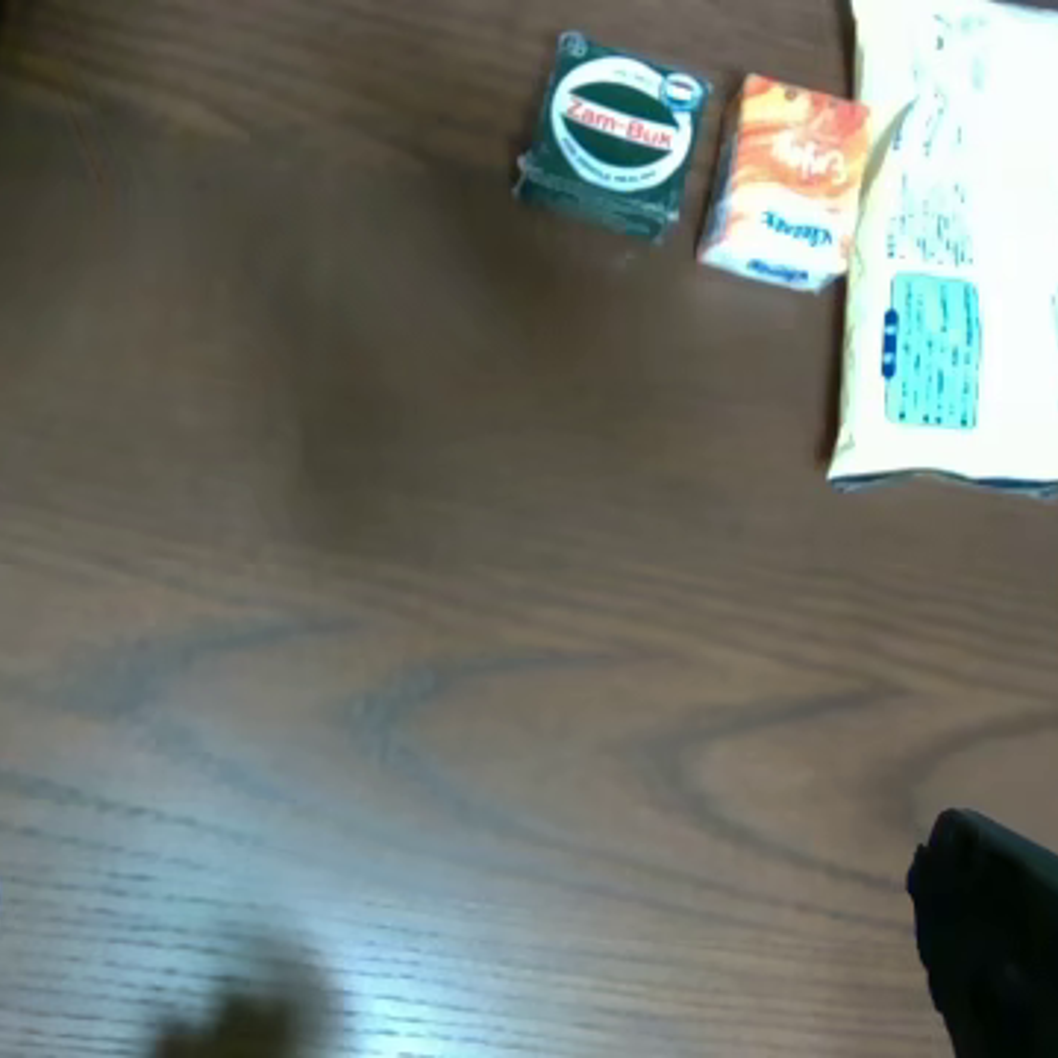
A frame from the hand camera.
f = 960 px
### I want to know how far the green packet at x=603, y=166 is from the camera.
Approx. 36.0 cm.

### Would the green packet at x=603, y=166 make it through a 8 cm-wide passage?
Yes.

